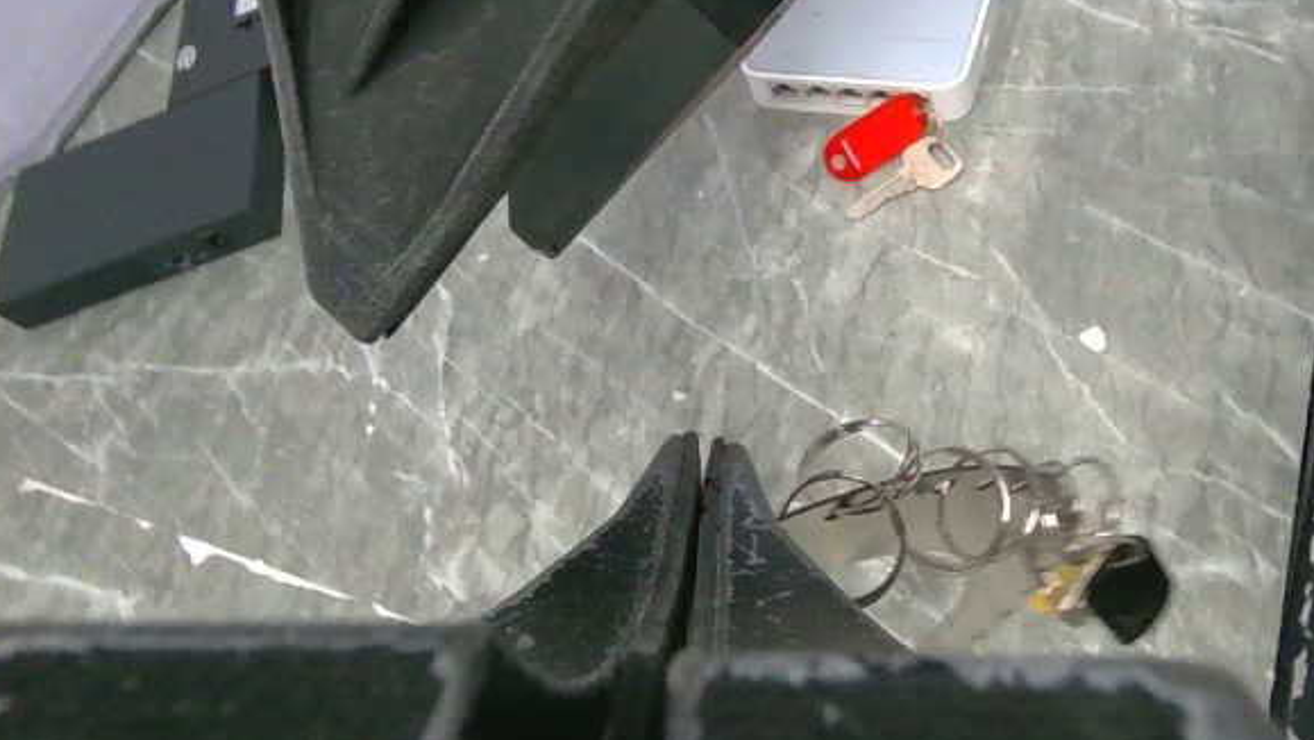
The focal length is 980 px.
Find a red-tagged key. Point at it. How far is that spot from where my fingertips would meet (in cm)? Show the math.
Where the fingertips would meet: pixel (710, 457), depth ≈ 14.9 cm
Red-tagged key: pixel (897, 125), depth ≈ 41.4 cm
Ahead = object depth - fingertip depth = 41.4 - 14.9 = 26.5 cm
Right of the fingertips ≈ 6.8 cm
Down from the fingertips ≈ -10.9 cm
Total distance = √(ahead² + right² + down²) = √(26.5² + 6.8² + (-10.9)²) = 29.4 cm
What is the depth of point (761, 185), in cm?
43.7
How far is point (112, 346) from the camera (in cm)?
50.4
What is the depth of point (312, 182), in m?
0.135
